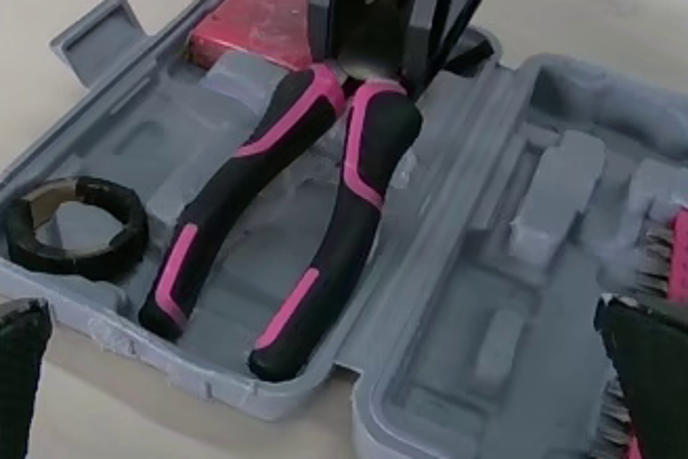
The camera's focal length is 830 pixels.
Does the black tape roll located at x=108, y=260 surpass 30 millimeters in width? True or false?

True

